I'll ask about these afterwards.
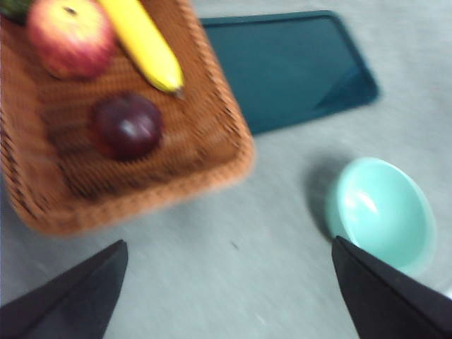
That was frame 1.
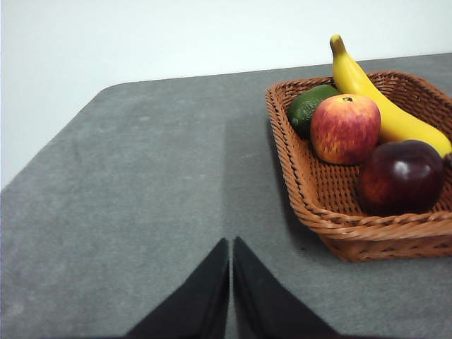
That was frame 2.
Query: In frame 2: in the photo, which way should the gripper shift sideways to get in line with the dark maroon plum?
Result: right
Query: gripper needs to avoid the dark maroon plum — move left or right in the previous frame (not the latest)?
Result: right
